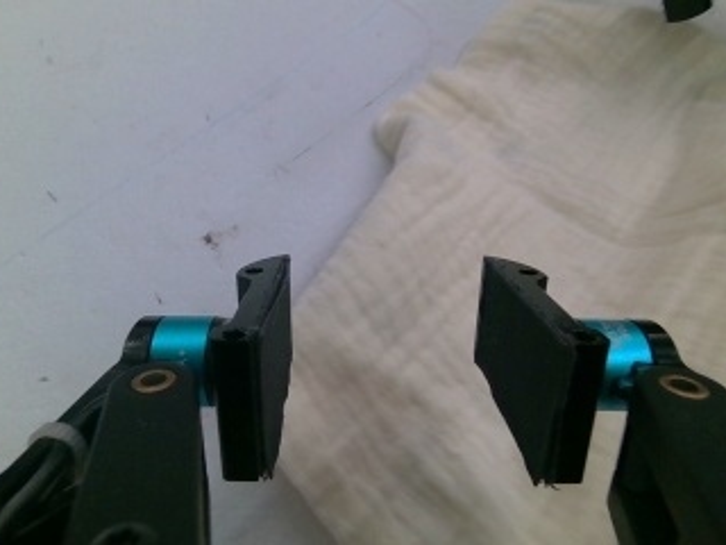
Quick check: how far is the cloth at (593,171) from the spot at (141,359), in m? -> About 0.203 m
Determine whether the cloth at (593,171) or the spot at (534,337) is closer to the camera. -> The spot at (534,337)
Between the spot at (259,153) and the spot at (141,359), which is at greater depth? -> The spot at (259,153)
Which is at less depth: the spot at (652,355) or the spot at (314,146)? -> The spot at (652,355)
